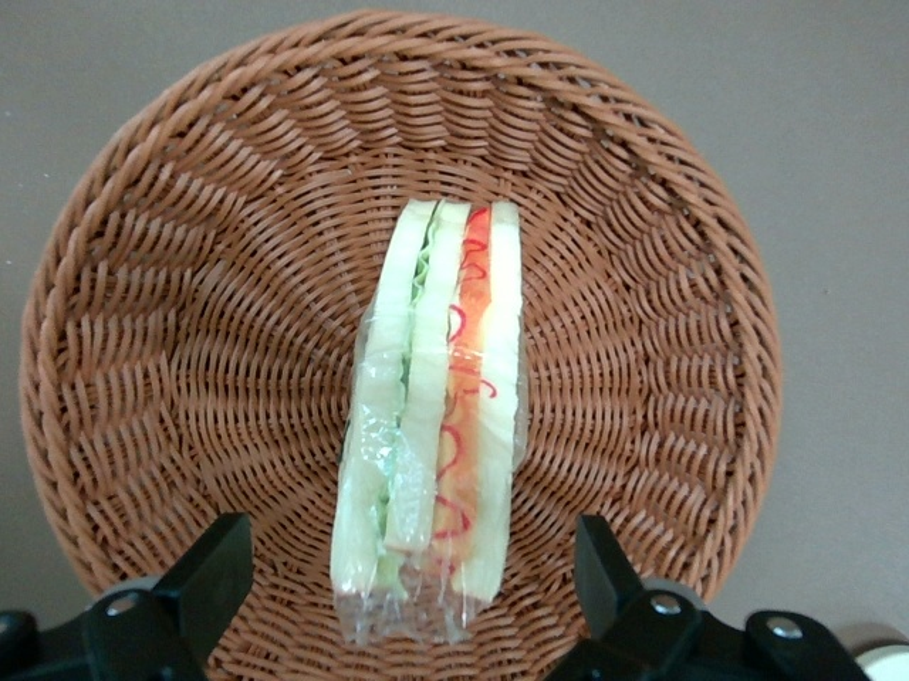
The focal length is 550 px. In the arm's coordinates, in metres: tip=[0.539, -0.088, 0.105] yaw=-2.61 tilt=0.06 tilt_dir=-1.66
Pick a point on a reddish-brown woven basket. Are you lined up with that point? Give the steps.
Reddish-brown woven basket: at (206, 277)
Where the gripper would land: (417, 524)
Gap right in the image ≈ -0.096 m
Gap up in the image ≈ 0.075 m
Image right, in the arm's axes = (cos(yaw), sin(yaw)) = (cos(-2.61), sin(-2.61)) = (-0.862, -0.507)
Image up, in the arm's axes = (-sin(yaw), cos(yaw)) = (0.507, -0.862)
Move = gap right · image right + gap up · image up = -0.096 · (-0.862, -0.507) + 0.075 · (0.507, -0.862) = (0.121, -0.016) m
Target = tip + move = (0.539, -0.088) + (0.121, -0.016) = (0.660, -0.104) m
Distance to move = √(0.121² + (-0.016)²) = 0.122 m
Lined up (within 0.02 m)? 0.122 ≥ 0.02, so no
